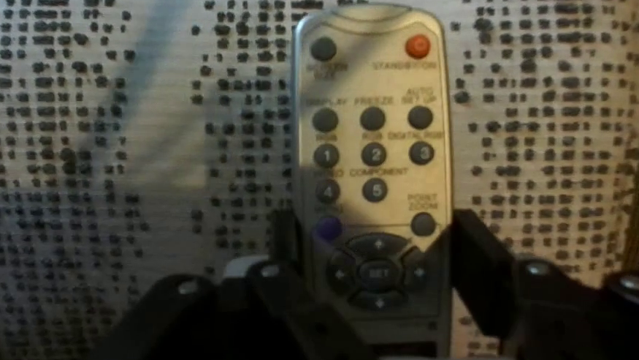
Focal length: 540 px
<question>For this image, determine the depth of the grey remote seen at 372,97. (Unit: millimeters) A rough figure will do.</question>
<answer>Approximately 157 mm</answer>
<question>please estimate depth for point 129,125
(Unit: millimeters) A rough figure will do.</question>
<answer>Approximately 241 mm</answer>
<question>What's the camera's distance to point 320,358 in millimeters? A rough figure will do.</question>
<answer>Approximately 89 mm</answer>
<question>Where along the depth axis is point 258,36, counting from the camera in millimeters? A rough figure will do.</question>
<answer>Approximately 243 mm</answer>
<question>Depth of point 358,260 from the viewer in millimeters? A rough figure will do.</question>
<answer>Approximately 157 mm</answer>
